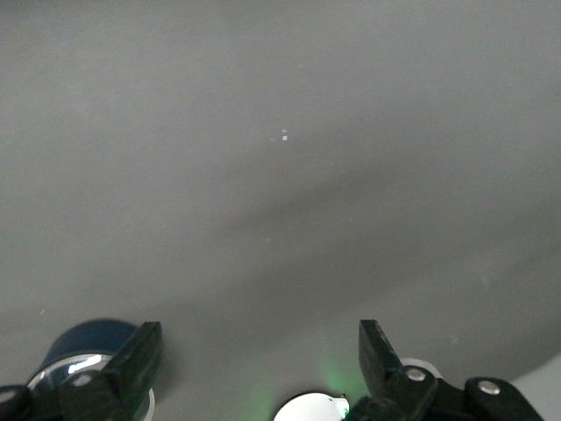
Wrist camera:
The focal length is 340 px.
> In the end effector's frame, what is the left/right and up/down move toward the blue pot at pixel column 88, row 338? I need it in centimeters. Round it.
left by 28, then down by 15
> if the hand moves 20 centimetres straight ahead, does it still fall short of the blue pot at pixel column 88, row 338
yes
